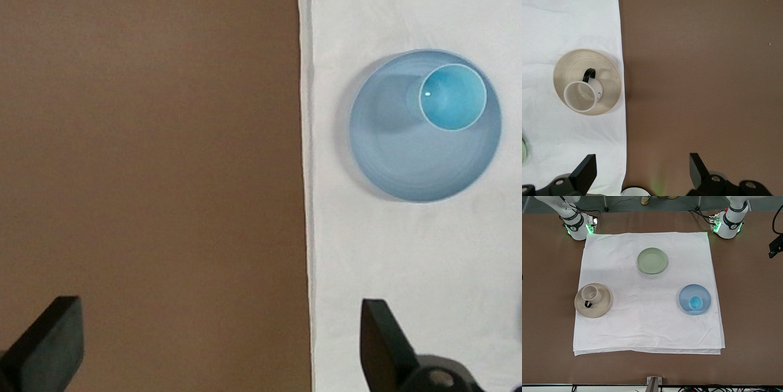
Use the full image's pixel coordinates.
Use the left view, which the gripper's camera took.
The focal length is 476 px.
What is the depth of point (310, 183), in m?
0.645
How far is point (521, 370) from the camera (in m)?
0.672
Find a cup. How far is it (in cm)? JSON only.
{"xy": [452, 96], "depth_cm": 59.5}
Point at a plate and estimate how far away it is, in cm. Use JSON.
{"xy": [400, 150], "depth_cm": 62.8}
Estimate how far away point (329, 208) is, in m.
0.648
